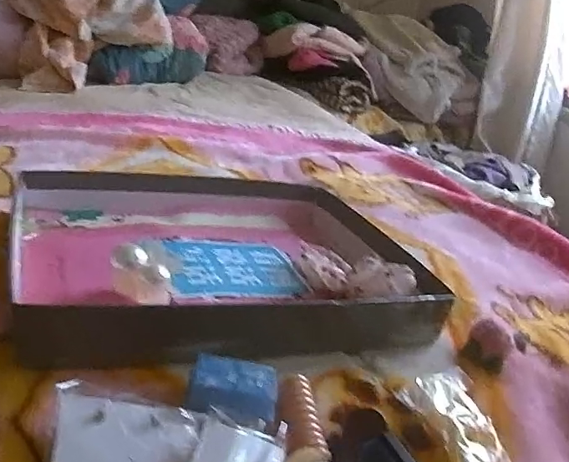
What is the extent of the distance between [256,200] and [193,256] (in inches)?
5.44

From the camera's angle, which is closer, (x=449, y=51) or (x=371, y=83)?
(x=371, y=83)

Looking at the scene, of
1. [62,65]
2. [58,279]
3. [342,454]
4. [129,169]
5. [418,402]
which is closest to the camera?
[342,454]

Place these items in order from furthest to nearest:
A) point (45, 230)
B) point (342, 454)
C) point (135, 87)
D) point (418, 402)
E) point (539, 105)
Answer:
point (539, 105) > point (135, 87) > point (45, 230) > point (418, 402) > point (342, 454)

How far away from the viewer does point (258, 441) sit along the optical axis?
219 millimetres

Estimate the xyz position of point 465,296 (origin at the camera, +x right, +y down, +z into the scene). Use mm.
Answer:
(171, 54, 457)

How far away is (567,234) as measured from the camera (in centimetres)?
176.7

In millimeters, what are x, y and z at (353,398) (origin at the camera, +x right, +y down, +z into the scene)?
(43, 94, 286)

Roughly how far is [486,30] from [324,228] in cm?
203.6

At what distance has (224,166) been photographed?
670mm

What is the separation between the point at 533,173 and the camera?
1683mm

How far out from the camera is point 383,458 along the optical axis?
0.101 meters

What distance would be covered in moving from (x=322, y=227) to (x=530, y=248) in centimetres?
33.4

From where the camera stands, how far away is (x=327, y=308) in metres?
0.307

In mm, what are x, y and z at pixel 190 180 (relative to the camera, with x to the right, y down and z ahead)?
(-88, -48, 483)

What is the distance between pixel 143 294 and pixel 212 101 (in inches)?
36.91

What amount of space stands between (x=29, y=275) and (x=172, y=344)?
13.0 centimetres

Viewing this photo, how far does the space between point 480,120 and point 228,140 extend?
1452 millimetres

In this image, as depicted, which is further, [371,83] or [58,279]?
[371,83]

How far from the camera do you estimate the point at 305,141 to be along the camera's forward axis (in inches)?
35.72

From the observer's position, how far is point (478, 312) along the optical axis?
431 millimetres

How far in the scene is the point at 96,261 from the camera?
1.182ft
